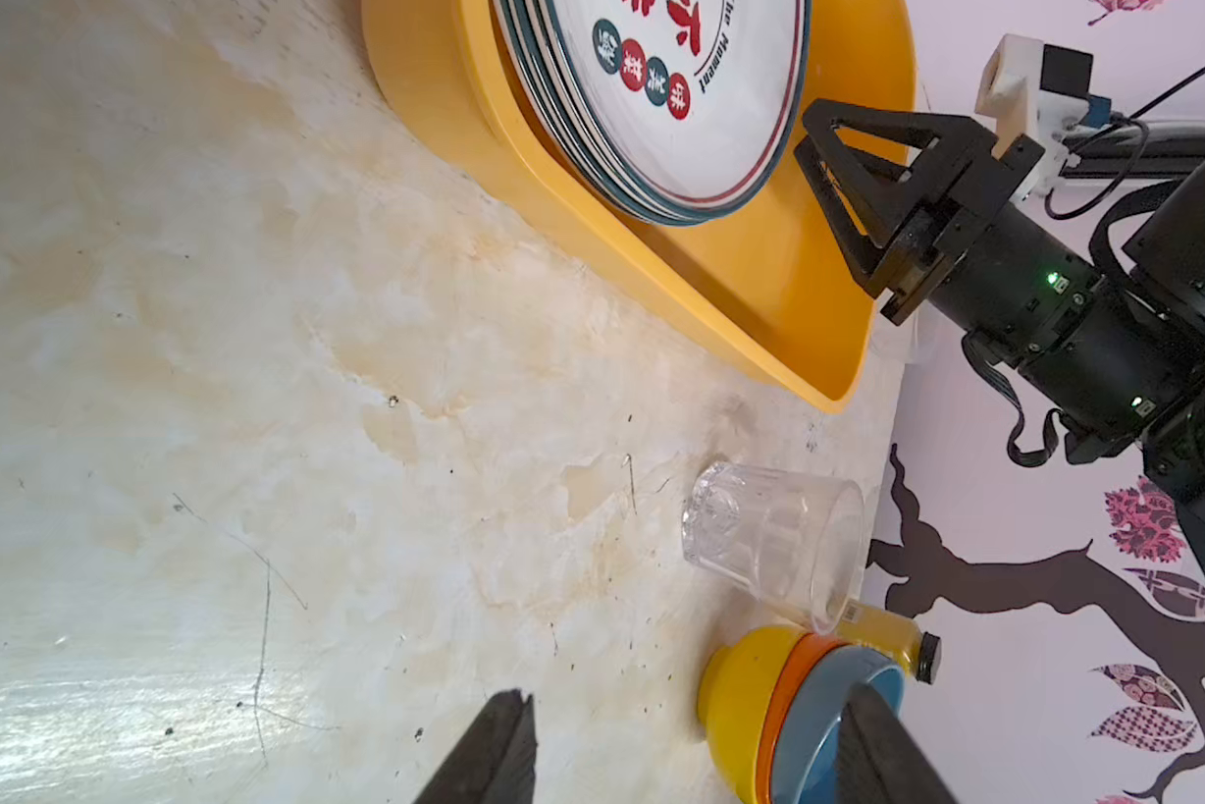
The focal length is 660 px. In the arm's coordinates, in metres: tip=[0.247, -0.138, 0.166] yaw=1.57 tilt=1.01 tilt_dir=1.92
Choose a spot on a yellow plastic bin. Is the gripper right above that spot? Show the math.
Yellow plastic bin: at (744, 277)
Where the gripper would land: (187, 499)
Gap right in the image ~ 0.315 m
Gap up in the image ~ 0.040 m
Image right, in the arm's axes = (cos(yaw), sin(yaw)) = (cos(1.57), sin(1.57)) = (0.001, 1.000)
Image up, in the arm's axes = (-sin(yaw), cos(yaw)) = (-1.000, 0.001)
Move = gap right * image right + gap up * image up = 0.315 * (0.001, 1.000) + 0.040 * (-1.000, 0.001) = (-0.040, 0.315) m
Target = tip + move = (0.247, -0.138) + (-0.040, 0.315) = (0.207, 0.177) m
Distance to move = sqrt((-0.040)**2 + 0.315**2) = 0.318 m
Lined up (within 0.02 m)? 0.318 >= 0.02, so no
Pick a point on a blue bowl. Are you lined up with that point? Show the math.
Blue bowl: at (803, 784)
Where the gripper would land: (187, 499)
Gap right in the image ~ 0.259 m
Gap up in the image ~ -0.235 m
Image right, in the arm's axes = (cos(yaw), sin(yaw)) = (cos(1.57), sin(1.57)) = (0.001, 1.000)
Image up, in the arm's axes = (-sin(yaw), cos(yaw)) = (-1.000, 0.001)
Move = gap right * image right + gap up * image up = 0.259 * (0.001, 1.000) + (-0.235) * (-1.000, 0.001) = (0.235, 0.259) m
Target = tip + move = (0.247, -0.138) + (0.235, 0.259) = (0.482, 0.121) m
Distance to move = sqrt(0.235**2 + 0.259**2) = 0.350 m
Lined up (within 0.02 m)? 0.350 >= 0.02, so no
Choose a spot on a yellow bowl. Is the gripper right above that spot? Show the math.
Yellow bowl: at (744, 666)
Where the gripper would land: (187, 499)
Gap right in the image ~ 0.278 m
Gap up in the image ~ -0.191 m
Image right, in the arm's axes = (cos(yaw), sin(yaw)) = (cos(1.57), sin(1.57)) = (0.001, 1.000)
Image up, in the arm's axes = (-sin(yaw), cos(yaw)) = (-1.000, 0.001)
Move = gap right * image right + gap up * image up = 0.278 * (0.001, 1.000) + (-0.191) * (-1.000, 0.001) = (0.191, 0.278) m
Target = tip + move = (0.247, -0.138) + (0.191, 0.278) = (0.438, 0.140) m
Distance to move = sqrt(0.191**2 + 0.278**2) = 0.337 m
Lined up (within 0.02 m)? 0.337 >= 0.02, so no
